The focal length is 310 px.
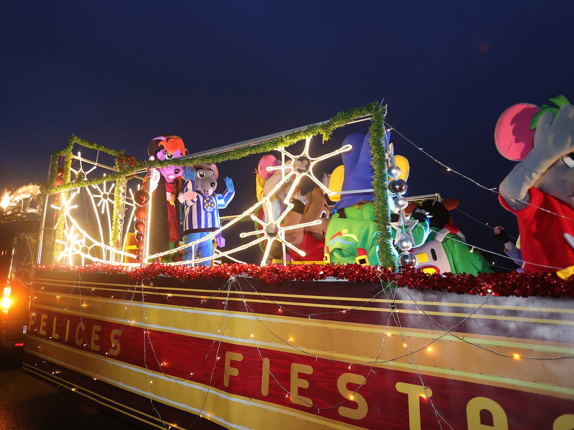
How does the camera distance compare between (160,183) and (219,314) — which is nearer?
(219,314)

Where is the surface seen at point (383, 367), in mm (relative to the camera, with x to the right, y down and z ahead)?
(754, 1197, 2424)

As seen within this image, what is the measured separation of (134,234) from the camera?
6883 mm

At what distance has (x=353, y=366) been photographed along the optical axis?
100 inches

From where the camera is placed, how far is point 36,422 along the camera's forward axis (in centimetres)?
375

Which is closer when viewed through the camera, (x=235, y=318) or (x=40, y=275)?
(x=235, y=318)

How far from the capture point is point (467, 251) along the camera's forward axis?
5573 millimetres

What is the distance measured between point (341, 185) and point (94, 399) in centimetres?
483

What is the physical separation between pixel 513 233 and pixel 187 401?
9.25 metres

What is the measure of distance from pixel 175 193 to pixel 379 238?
5.25 meters

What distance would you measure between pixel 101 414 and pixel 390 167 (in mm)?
4757

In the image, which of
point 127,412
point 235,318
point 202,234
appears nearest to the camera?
point 235,318

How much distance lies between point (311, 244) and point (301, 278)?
297cm

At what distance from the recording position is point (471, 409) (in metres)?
2.08

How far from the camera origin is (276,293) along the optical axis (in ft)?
10.1

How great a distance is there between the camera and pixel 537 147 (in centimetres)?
260

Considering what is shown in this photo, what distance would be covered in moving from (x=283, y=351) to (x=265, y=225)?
154cm

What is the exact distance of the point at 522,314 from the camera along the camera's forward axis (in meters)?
2.00

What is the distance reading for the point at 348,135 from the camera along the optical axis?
15.0 feet

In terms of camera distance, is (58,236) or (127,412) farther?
(58,236)

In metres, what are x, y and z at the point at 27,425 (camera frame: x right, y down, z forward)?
(-2.99, 2.44, 3.63)

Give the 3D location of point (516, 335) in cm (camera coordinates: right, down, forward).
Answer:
(149, 78, 200)

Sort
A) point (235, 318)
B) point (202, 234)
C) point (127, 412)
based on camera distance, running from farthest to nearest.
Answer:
point (202, 234) > point (127, 412) > point (235, 318)
